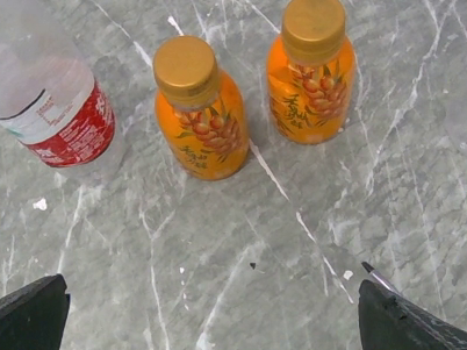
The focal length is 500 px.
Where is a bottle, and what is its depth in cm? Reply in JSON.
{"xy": [310, 56], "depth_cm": 31.9}
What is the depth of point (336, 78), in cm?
33.8
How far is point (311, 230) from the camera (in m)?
0.394
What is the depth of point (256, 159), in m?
0.416
